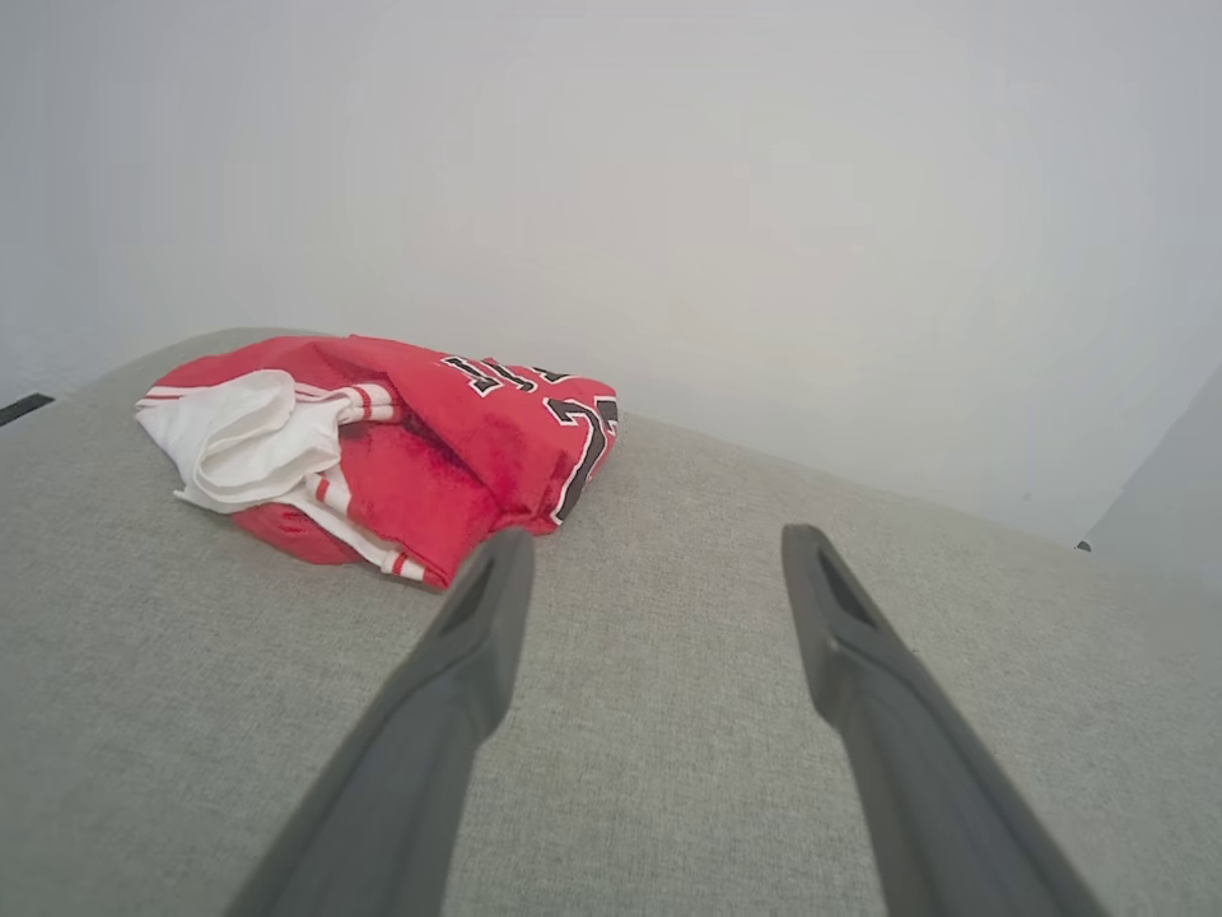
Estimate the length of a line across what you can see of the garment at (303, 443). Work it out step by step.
Real size ≈ 24.1 cm
Endpoints: (137, 412), (580, 495)
Apparent size = sqrt((580 - 137)^2 + (495 - 412)^2) = 451 px
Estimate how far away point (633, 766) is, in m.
0.230
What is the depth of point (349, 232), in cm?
68.4
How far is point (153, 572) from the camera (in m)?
0.249
